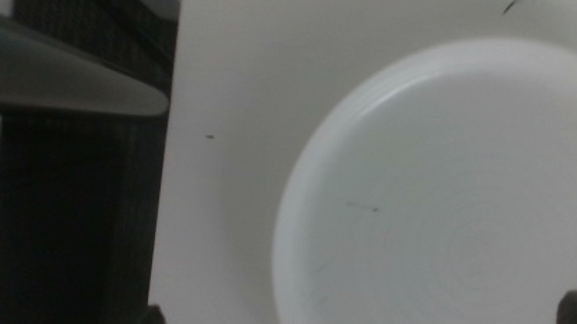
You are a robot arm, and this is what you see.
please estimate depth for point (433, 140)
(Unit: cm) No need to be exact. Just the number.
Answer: 28
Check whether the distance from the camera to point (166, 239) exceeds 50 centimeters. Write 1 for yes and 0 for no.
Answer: 0
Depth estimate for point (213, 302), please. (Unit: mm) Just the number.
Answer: 281
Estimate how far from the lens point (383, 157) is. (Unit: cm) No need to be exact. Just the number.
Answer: 28
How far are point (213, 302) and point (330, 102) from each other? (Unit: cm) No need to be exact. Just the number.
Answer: 10
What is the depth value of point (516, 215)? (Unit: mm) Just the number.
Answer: 275
